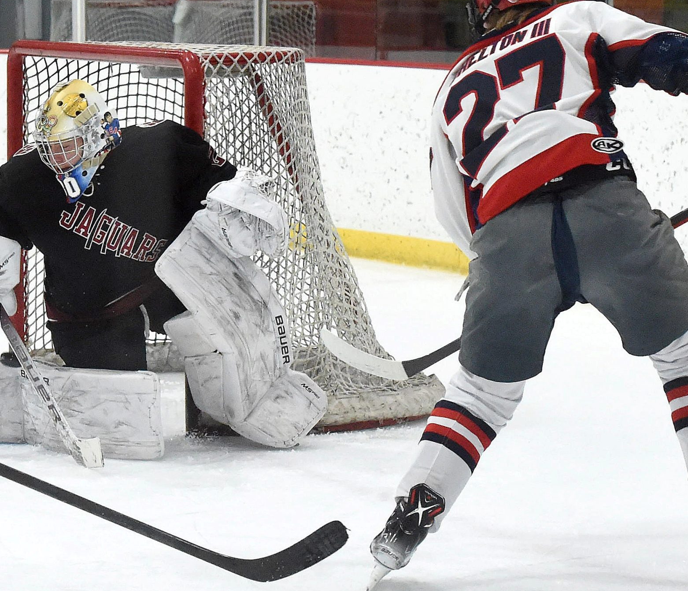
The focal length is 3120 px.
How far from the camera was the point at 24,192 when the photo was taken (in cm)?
634

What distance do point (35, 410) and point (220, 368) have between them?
1.30ft

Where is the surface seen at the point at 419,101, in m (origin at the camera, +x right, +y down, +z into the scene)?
(0.28, -0.71, 11.47)

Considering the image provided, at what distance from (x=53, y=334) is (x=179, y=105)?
1.51m

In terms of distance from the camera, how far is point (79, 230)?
638 cm

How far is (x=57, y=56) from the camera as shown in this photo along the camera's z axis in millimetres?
7257

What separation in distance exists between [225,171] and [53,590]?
1.87 m

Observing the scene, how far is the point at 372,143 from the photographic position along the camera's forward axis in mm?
11807

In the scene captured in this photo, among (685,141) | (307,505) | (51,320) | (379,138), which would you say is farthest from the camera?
(379,138)

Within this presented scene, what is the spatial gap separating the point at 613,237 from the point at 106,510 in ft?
2.79

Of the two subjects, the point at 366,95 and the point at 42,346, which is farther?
the point at 366,95

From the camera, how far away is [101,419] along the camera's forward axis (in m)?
6.33

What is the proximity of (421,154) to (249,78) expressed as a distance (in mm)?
4472

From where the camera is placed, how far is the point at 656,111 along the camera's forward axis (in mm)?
9781

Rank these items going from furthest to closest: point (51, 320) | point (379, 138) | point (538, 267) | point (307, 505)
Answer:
point (379, 138) > point (51, 320) > point (307, 505) > point (538, 267)

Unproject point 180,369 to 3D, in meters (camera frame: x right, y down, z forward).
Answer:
(-0.40, 0.18, 7.63)

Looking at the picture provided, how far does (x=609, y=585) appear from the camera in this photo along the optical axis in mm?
4771

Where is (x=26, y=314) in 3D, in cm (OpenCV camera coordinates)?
(-74, 4, 731)

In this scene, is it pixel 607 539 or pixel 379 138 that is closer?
pixel 607 539

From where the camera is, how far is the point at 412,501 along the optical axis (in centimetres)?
454

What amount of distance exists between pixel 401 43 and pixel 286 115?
203 inches

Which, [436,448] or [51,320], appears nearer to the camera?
[436,448]

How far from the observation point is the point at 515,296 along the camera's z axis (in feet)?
14.8
